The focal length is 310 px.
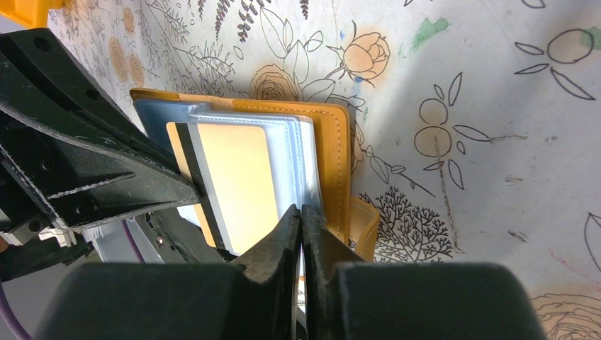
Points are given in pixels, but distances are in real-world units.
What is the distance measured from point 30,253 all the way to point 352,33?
1.61 metres

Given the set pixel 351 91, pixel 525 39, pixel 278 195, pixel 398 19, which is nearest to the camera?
pixel 525 39

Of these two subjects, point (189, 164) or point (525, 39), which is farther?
point (189, 164)

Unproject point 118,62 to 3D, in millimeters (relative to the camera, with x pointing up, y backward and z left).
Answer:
(103, -281, 171)

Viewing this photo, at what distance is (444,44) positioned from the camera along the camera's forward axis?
0.09m

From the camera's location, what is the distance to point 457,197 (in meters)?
0.10

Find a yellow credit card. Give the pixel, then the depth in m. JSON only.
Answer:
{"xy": [238, 178], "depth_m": 0.155}

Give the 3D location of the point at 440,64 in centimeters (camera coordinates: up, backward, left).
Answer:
(3.4, -9.5, -4.3)

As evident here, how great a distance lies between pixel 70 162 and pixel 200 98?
0.261 ft

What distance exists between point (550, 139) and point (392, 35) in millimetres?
56

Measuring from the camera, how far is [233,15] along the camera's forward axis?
15.3cm

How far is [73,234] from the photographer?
1189 millimetres

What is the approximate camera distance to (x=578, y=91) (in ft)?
0.25

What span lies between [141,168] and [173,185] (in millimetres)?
18

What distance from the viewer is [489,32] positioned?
0.08 meters

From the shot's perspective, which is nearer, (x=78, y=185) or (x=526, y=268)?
(x=526, y=268)

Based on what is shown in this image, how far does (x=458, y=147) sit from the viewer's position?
99 mm

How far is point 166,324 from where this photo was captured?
3.0cm
